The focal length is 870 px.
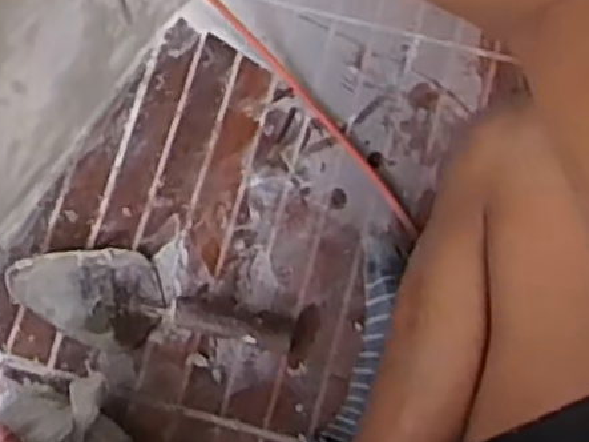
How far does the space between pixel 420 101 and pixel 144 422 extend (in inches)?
15.77

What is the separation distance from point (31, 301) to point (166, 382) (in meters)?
0.142

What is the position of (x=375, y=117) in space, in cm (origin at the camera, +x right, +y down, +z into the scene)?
(7.9, -10.0, 85.5)

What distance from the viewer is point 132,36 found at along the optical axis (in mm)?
852

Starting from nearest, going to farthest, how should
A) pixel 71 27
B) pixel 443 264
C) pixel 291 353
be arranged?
1. pixel 443 264
2. pixel 71 27
3. pixel 291 353

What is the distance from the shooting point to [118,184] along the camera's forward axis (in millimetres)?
839

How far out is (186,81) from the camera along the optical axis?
2.831ft

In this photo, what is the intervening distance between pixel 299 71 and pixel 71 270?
0.960ft

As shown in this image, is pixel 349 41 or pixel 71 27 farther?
pixel 349 41

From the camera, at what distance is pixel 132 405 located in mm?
780

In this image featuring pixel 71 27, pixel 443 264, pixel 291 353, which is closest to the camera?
pixel 443 264

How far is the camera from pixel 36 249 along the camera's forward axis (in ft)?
2.703

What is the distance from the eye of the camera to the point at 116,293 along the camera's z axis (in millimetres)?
802

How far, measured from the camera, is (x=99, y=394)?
2.342 ft

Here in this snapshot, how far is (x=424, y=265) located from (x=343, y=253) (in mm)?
173

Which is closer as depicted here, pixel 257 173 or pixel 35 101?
pixel 35 101

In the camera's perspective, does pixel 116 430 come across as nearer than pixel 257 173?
Yes

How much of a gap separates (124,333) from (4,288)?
12.2 cm

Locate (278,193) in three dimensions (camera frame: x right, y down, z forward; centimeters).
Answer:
(-1.5, -2.6, 83.6)

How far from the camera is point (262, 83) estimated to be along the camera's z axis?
2.842 feet

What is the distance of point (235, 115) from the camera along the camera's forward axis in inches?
33.67

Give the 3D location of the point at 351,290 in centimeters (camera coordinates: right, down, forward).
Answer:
(5.3, 6.5, 80.6)

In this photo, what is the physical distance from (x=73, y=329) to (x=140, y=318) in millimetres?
60
